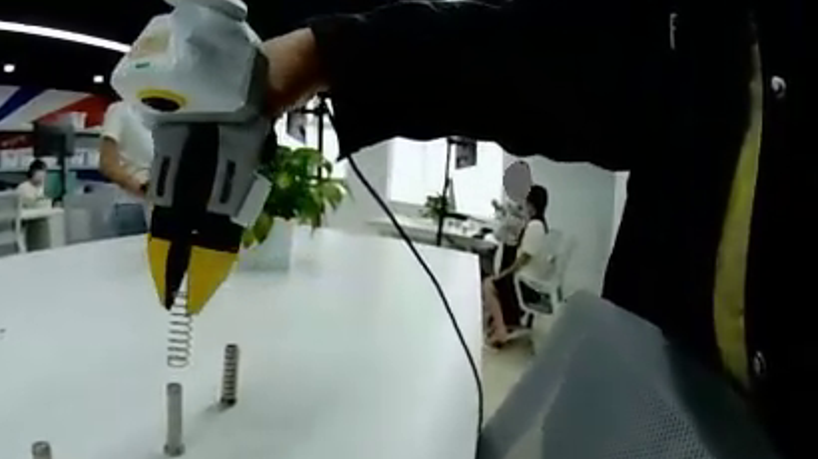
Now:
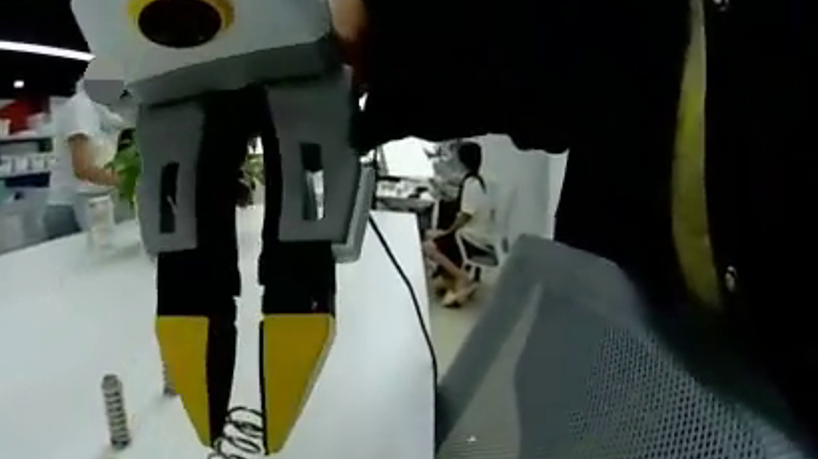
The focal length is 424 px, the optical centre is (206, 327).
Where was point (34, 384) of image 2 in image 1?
[95, 376]
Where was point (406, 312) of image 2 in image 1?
[457, 352]
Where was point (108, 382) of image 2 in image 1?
[172, 389]
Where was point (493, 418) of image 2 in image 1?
out of view
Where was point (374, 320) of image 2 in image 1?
[427, 358]
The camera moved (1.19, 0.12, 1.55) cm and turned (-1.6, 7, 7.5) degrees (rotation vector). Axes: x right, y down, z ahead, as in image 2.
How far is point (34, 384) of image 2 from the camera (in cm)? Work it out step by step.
In image 1: (95, 376)
Lens distortion: too large to triangulate
Depth by eye ≈ 41.4 cm
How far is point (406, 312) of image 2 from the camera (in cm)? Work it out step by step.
In image 1: (457, 352)
Lens distortion: too large to triangulate
Depth by eye ≈ 55.4 cm
